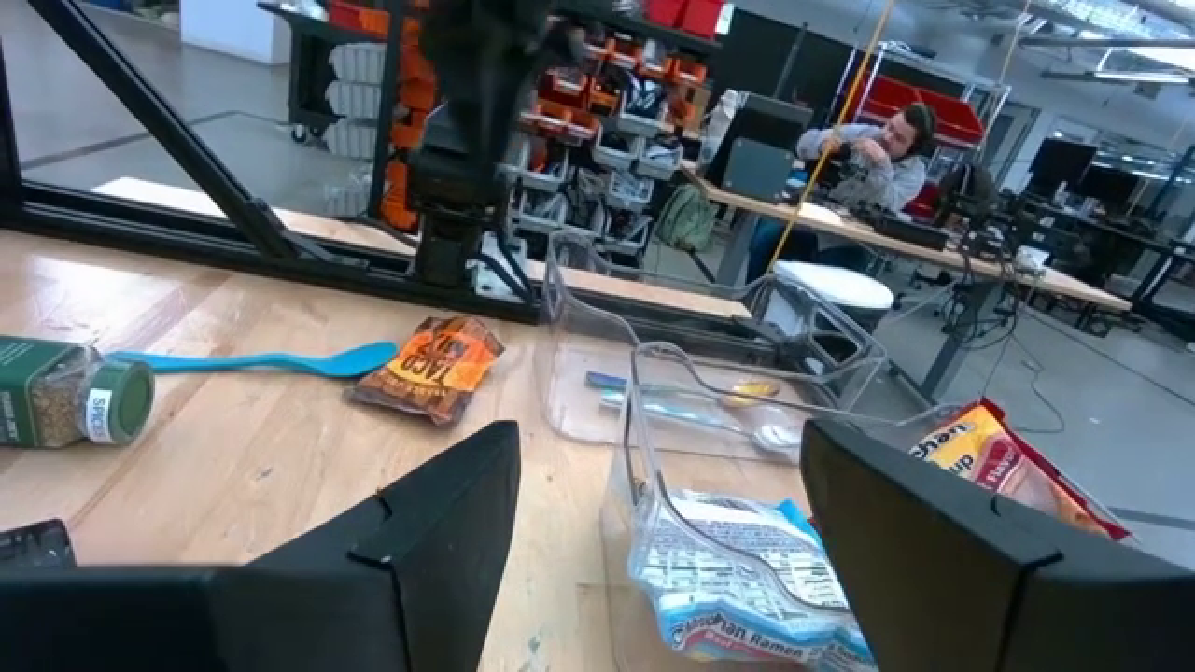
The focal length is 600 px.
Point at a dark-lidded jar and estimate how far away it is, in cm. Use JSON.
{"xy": [77, 394], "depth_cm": 29.7}
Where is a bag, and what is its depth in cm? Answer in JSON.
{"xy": [686, 217], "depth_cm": 358.5}
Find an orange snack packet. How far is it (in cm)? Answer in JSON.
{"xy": [430, 379], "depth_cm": 43.1}
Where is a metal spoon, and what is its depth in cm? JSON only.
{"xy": [773, 437], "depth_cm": 48.9}
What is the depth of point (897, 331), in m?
3.595
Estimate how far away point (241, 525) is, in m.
0.296
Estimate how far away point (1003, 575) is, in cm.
5.9
